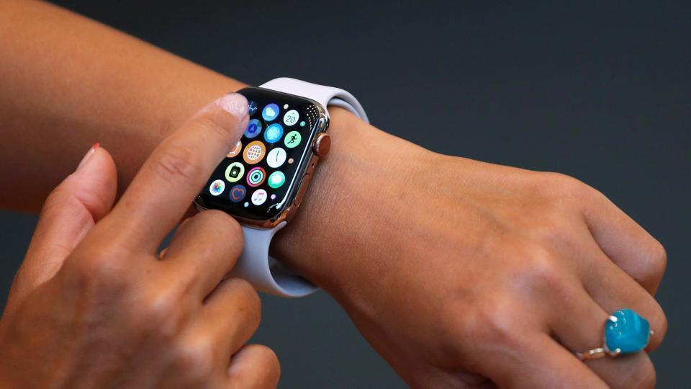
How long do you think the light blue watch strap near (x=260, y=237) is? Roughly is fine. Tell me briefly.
Physically, the light blue watch strap near (x=260, y=237) is about 0.07 meters in length.
